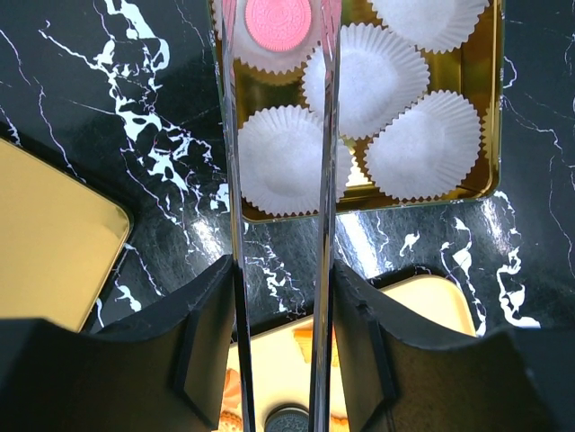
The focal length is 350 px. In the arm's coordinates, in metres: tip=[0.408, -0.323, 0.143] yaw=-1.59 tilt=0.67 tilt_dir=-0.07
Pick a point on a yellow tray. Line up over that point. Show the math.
Yellow tray: at (63, 233)
Going straight down, the gripper lands at: (280, 224)
Offset right in the picture ≈ -0.171 m
Offset up in the picture ≈ -0.018 m
Picture right, in the arm's axes = (cos(yaw), sin(yaw)) = (cos(-1.59), sin(-1.59)) = (-0.019, -1.000)
Picture up, in the arm's axes = (-sin(yaw), cos(yaw)) = (1.000, -0.019)
Move = offset right × picture right + offset up × picture up = -0.171 × (-0.019, -1.000) + (-0.018) × (1.000, -0.019) = (-0.015, 0.171) m
New position = tip + move = (0.408, -0.323) + (-0.015, 0.171) = (0.393, -0.152) m
Length of the move = √((-0.015)² + 0.171²) = 0.172 m
Lined up before moving (within 0.02 m)? 0.172 ≥ 0.02, so no
